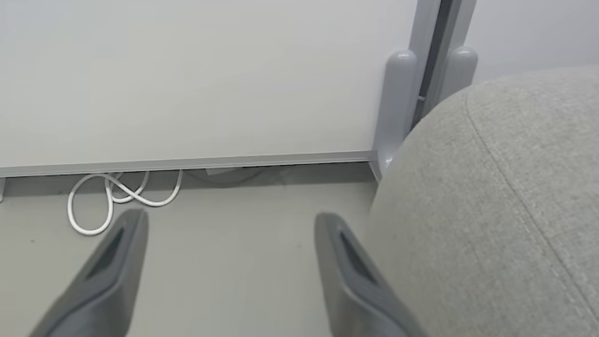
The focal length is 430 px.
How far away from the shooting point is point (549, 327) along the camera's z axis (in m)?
0.180

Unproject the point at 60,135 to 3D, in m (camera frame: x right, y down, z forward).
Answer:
(-0.370, -0.054, 0.614)

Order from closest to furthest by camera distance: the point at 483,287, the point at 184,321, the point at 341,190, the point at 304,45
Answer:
the point at 483,287
the point at 184,321
the point at 304,45
the point at 341,190

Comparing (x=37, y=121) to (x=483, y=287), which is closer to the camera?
(x=483, y=287)

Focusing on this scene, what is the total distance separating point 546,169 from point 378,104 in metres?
0.427

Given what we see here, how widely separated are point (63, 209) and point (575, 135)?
0.704 meters

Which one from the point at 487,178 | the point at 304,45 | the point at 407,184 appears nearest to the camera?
the point at 487,178

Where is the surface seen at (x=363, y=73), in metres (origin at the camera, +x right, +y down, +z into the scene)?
(0.085, -0.130, 0.613)

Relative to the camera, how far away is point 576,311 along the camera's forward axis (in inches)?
6.93

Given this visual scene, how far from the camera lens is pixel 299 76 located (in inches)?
23.77

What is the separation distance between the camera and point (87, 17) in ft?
1.695

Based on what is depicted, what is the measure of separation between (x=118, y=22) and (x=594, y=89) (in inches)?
19.45

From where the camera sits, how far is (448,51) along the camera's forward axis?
0.608 meters

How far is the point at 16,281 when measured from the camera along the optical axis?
555 millimetres

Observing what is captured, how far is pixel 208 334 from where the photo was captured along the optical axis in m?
0.512

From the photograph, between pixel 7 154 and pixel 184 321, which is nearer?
pixel 184 321

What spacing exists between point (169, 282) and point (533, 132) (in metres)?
0.478

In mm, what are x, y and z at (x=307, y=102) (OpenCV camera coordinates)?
(9, -95, 630)

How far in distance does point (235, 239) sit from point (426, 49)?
0.379m

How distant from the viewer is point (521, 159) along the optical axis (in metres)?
0.246

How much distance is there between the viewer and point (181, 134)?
637mm

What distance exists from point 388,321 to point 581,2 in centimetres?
65.0

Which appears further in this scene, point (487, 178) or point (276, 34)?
point (276, 34)
